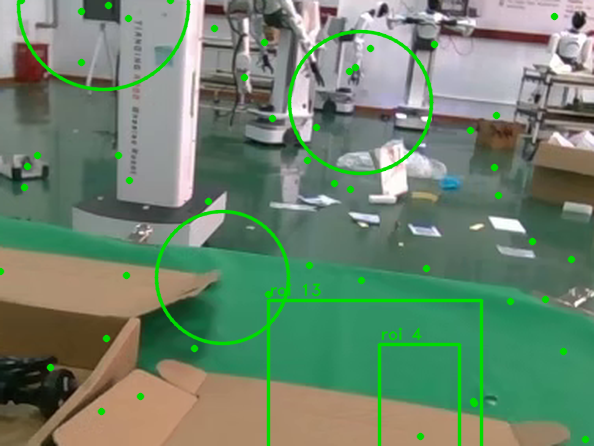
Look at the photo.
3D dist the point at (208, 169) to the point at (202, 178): 29 cm
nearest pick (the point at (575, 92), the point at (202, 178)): the point at (202, 178)
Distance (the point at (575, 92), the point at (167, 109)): 494 cm
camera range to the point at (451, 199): 444 cm
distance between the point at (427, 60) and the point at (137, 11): 479 cm
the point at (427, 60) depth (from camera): 669 cm
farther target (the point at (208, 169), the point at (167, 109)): the point at (208, 169)
